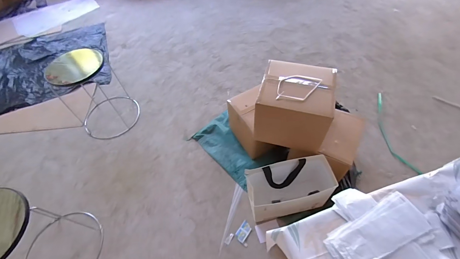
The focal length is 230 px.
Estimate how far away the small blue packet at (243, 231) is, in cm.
109.2
